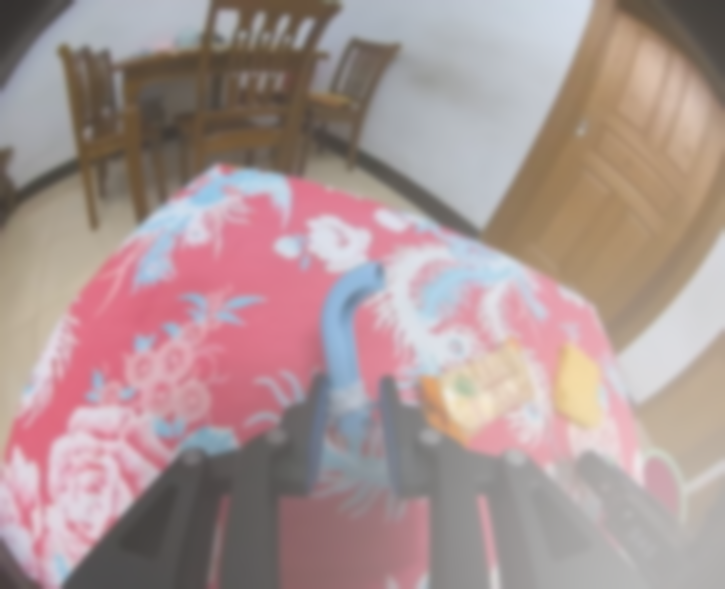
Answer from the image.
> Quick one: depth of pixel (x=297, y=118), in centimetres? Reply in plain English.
The distance between the lens and pixel (x=297, y=118) is 98.5 centimetres.
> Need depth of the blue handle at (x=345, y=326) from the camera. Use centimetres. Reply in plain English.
The depth at the blue handle at (x=345, y=326) is 11.5 centimetres.
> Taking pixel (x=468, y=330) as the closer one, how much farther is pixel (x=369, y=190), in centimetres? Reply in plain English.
The camera's distance to pixel (x=369, y=190) is greater than its distance to pixel (x=468, y=330) by 133.1 centimetres.
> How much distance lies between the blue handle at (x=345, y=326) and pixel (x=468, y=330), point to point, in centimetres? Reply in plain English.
From the blue handle at (x=345, y=326) to pixel (x=468, y=330) it is 13.0 centimetres.
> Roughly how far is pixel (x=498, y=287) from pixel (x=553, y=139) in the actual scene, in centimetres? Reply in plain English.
The Euclidean distance from pixel (x=498, y=287) to pixel (x=553, y=139) measures 117.7 centimetres.
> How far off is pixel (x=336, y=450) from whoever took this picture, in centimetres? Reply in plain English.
Looking through the camera, pixel (x=336, y=450) is about 12.7 centimetres away.
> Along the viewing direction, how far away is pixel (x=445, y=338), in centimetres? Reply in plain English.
Seen from the camera, pixel (x=445, y=338) lies at a depth of 19.4 centimetres.
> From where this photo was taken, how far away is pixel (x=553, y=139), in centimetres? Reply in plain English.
Pixel (x=553, y=139) lies at roughly 83.1 centimetres from the camera.
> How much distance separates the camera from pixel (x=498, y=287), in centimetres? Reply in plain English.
The estimated depth of pixel (x=498, y=287) from the camera is 26.1 centimetres.
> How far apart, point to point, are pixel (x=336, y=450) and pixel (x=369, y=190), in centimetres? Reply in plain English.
Pixel (x=369, y=190) lies at a distance from pixel (x=336, y=450) of about 160.9 centimetres.
